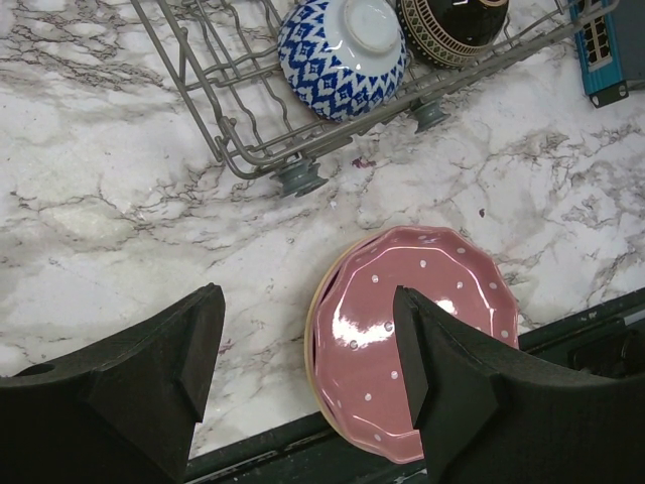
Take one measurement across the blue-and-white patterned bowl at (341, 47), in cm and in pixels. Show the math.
Real size ≈ 10.4 cm
Opposite edges: (280, 61), (405, 61)
Size in pixels = 405 − 280 = 125 px
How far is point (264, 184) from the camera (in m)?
0.336
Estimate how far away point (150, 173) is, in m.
0.304
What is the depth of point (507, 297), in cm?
36.2
